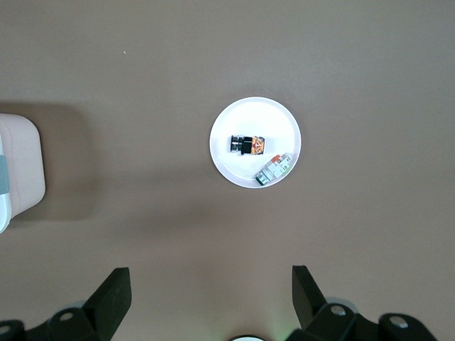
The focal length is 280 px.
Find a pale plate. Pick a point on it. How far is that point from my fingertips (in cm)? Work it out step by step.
Where the fingertips would meet: at (211, 271), depth ≈ 16.4 cm
Pale plate: at (252, 116), depth ≈ 56.1 cm
Forward = object depth - fingertip depth = 56.1 - 16.4 = 39.7 cm
Right of the fingertips ≈ 5.7 cm
Down from the fingertips ≈ -17.1 cm
Distance = √(forward² + right² + down²) = √(39.7² + 5.7² + (-17.1)²) = 43.6 cm
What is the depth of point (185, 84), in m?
0.56
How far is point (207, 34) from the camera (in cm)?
53.8
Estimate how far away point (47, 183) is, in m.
0.60
